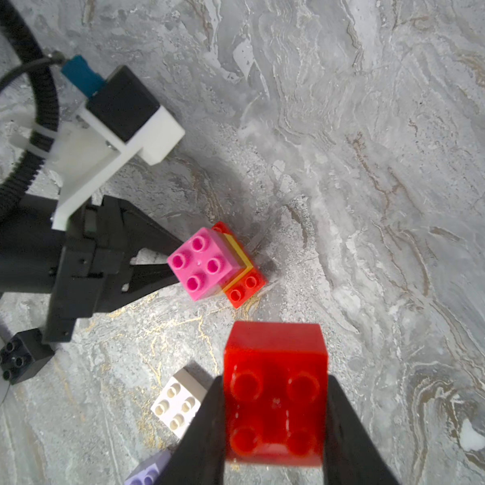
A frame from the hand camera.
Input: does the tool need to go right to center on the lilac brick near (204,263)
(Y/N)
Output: N
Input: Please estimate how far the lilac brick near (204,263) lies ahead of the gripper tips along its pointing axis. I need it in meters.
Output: 0.093
